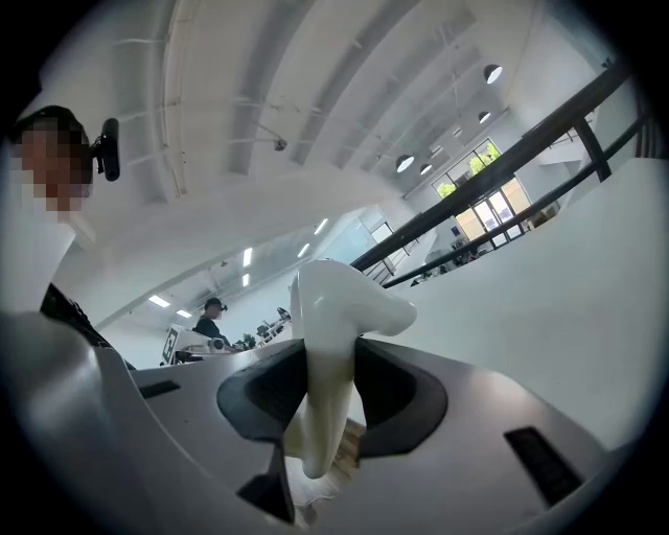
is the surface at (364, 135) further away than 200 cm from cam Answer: Yes.
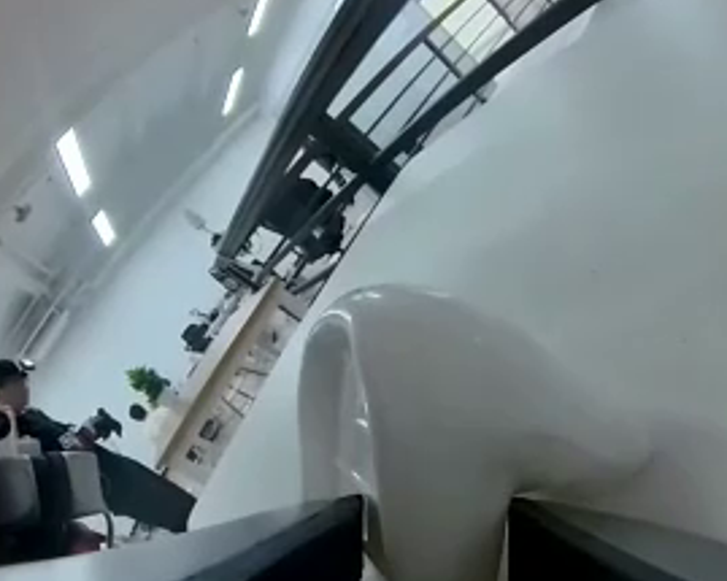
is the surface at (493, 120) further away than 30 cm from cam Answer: Yes.
